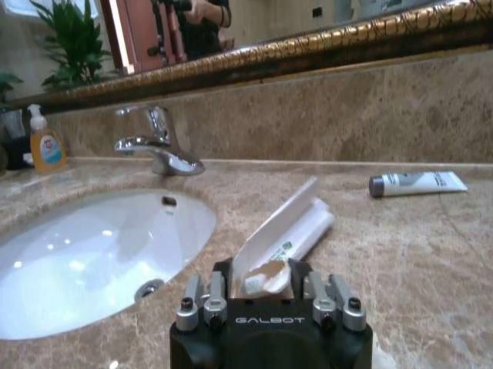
I'd like the real length of the small grey-capped tube at (417, 184), please. Measure in mm. Tell me briefly. -> That's around 117 millimeters.
